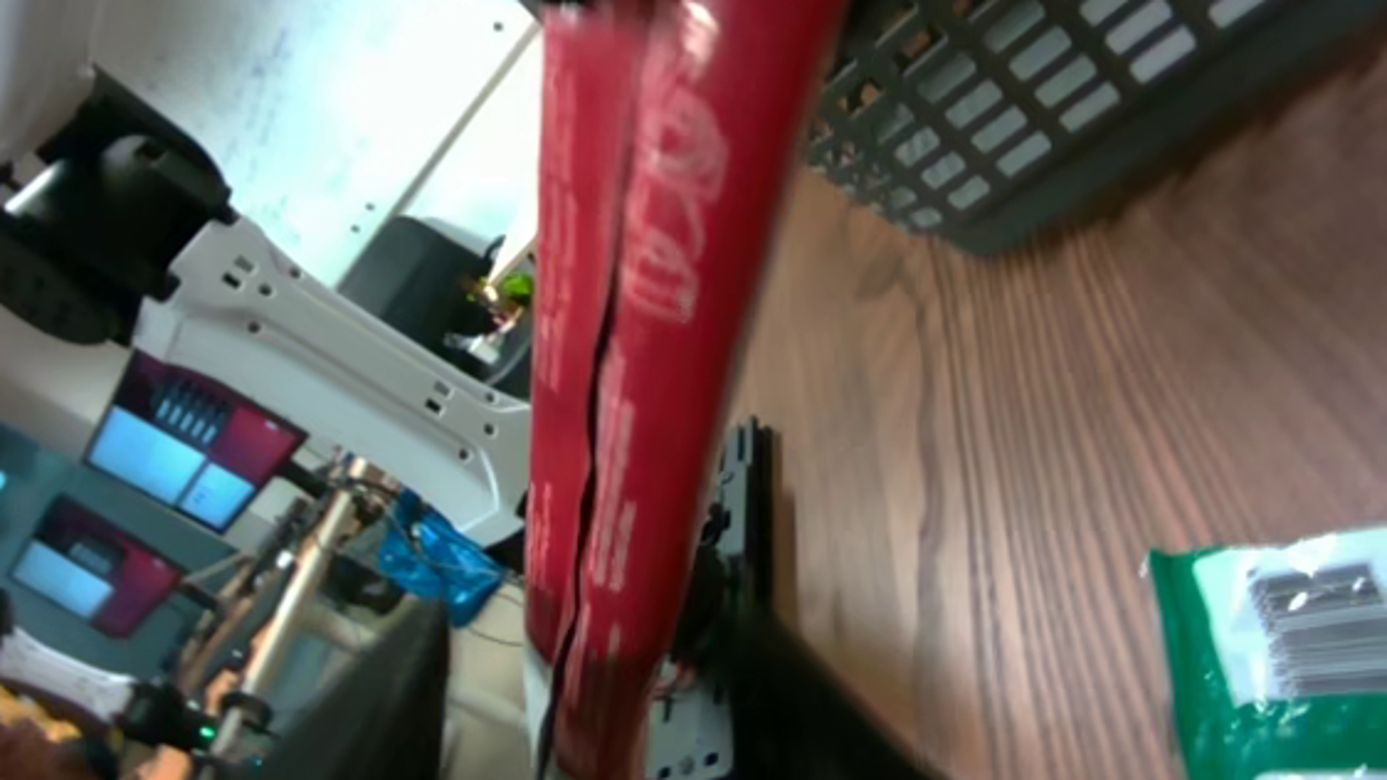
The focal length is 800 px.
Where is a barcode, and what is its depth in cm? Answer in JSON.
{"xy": [1324, 613], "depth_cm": 23.8}
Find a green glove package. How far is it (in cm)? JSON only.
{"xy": [1274, 610], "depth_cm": 24.7}
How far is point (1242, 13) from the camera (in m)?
0.363
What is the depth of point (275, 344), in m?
0.356
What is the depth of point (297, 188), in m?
2.833
